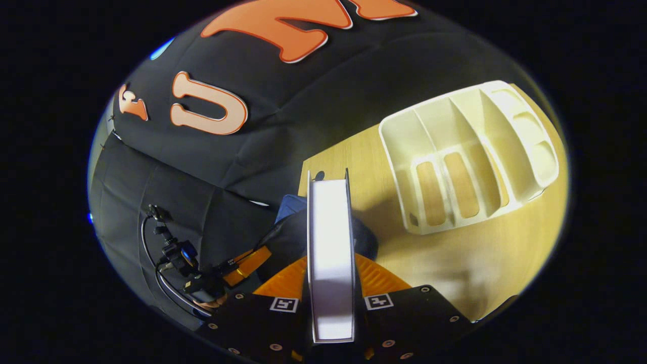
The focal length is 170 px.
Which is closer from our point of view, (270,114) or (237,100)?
(237,100)

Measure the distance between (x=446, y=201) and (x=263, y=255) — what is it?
1.319 feet

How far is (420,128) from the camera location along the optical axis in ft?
0.919

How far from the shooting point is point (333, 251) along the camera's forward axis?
0.118 m

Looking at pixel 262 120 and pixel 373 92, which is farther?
pixel 262 120

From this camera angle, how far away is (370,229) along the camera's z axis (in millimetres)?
415

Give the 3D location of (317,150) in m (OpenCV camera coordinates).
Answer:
(-0.032, -0.174, 0.680)

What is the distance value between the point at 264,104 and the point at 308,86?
13.9 centimetres

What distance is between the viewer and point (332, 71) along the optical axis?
28.2 cm

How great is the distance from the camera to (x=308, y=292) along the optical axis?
0.082 meters

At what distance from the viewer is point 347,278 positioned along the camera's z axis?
106mm

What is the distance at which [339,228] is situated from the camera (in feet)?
0.419

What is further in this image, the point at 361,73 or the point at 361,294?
the point at 361,73

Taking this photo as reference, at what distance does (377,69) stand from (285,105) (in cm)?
27.2

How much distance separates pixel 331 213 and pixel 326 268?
52mm

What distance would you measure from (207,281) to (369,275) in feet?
0.709

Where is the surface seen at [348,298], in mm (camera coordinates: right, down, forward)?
(18, 98, 95)

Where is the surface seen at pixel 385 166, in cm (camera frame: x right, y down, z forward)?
(18.1, -6.8, 45.7)

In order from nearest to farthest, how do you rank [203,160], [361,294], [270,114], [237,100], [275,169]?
1. [361,294]
2. [237,100]
3. [270,114]
4. [203,160]
5. [275,169]

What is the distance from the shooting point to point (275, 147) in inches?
24.26

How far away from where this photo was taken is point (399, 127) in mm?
291

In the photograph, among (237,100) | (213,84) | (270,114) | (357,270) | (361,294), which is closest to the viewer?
(361,294)

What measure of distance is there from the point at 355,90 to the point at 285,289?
45.8 centimetres
